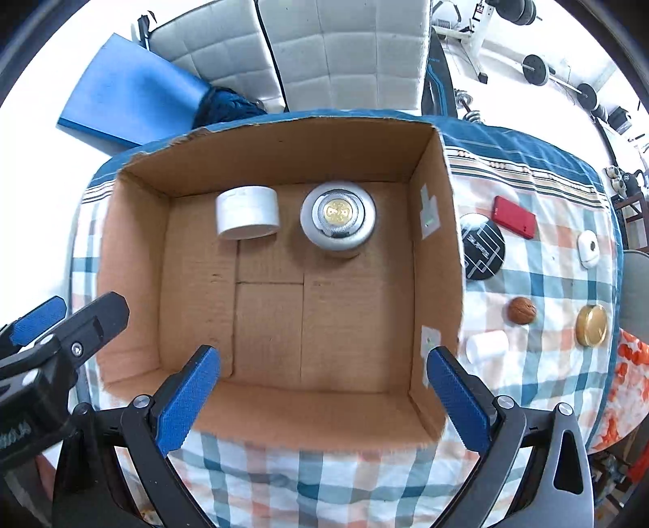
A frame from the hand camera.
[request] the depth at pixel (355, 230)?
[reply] It's about 21.2 cm away.
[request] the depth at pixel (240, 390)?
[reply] It's about 24.1 cm away.
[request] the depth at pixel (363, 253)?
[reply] It's about 26.2 cm away.
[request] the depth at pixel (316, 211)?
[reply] It's about 21.4 cm away.
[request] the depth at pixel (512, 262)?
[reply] It's about 23.8 cm away.
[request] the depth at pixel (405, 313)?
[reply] It's about 24.9 cm away.
